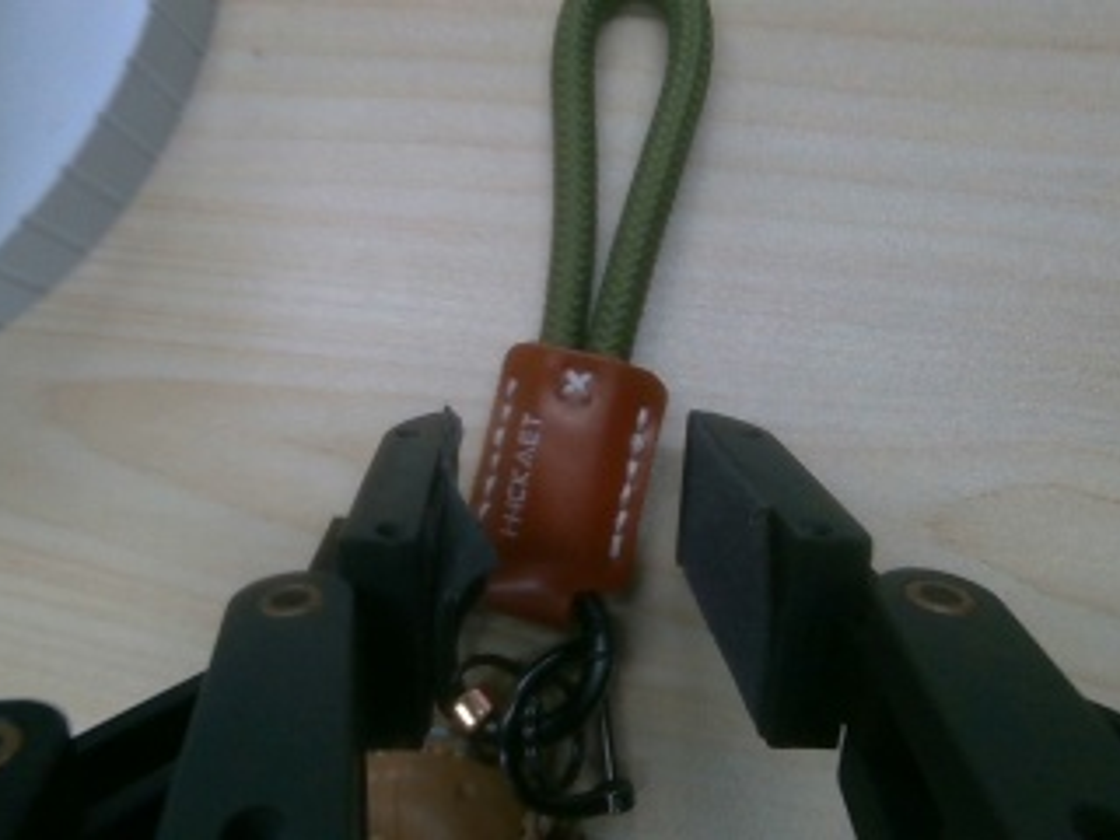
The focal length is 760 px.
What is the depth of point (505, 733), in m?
0.088
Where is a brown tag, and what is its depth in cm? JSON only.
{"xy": [579, 404], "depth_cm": 11.0}
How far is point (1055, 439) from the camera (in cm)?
11.2
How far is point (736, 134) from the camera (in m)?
0.124
